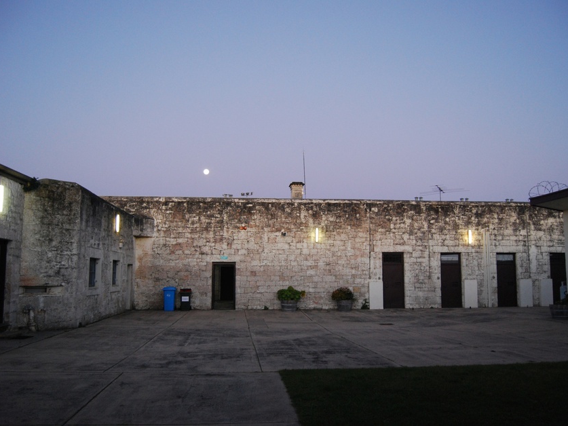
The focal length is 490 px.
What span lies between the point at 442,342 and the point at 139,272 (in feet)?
41.4

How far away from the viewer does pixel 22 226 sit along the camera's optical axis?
40.7 feet

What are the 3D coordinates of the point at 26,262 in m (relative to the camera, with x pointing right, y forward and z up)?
(-6.56, 12.44, -1.25)

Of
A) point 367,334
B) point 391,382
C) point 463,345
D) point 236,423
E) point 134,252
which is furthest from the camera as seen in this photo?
point 134,252

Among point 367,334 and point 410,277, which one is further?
point 410,277

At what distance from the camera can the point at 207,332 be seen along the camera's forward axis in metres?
12.6

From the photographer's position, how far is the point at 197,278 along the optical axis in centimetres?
1939

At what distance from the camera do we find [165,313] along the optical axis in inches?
695

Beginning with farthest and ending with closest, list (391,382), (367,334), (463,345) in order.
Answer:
(367,334), (463,345), (391,382)

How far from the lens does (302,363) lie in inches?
327

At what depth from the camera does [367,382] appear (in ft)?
21.7

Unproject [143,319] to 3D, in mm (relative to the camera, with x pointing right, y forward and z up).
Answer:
(-4519, 15682, -3419)

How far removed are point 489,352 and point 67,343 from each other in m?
8.57

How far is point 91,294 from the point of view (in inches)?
561

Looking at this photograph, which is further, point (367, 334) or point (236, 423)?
point (367, 334)

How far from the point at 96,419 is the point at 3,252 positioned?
815cm

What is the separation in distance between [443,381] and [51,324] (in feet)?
32.8

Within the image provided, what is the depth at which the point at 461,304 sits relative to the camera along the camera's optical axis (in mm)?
20354

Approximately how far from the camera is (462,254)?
67.1 feet

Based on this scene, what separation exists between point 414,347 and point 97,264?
978cm

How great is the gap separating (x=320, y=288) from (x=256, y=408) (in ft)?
47.0

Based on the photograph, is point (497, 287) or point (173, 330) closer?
point (173, 330)

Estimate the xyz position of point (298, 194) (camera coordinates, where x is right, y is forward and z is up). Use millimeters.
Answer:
(665, 21636, 827)
